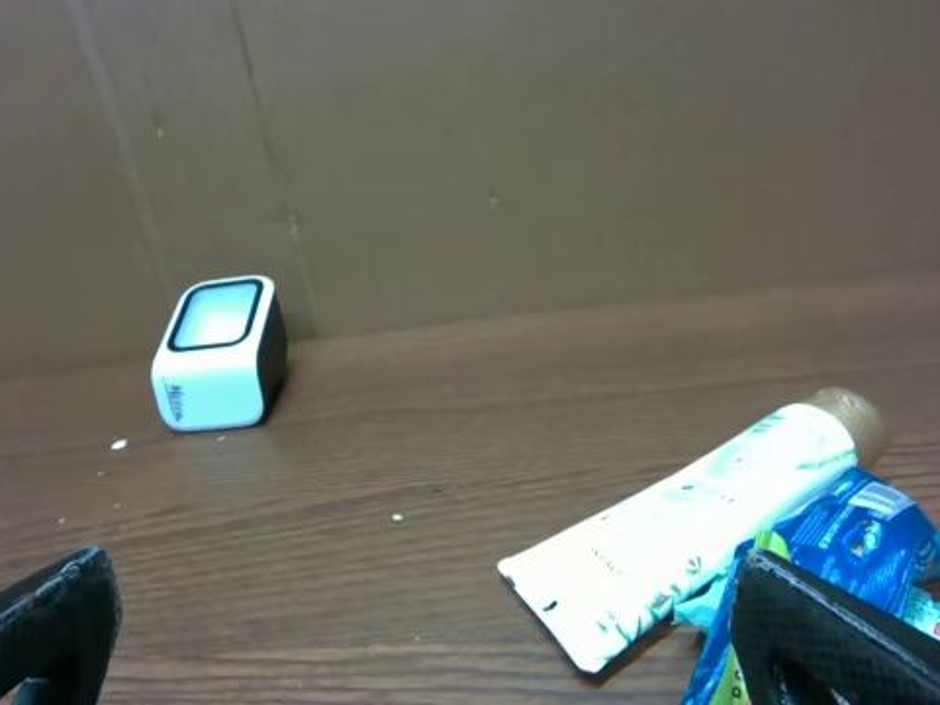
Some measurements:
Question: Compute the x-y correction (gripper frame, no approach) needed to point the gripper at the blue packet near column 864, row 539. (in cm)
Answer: Right 17.5 cm; down 10.0 cm

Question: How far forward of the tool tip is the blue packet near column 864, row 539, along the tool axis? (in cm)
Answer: 12.5 cm

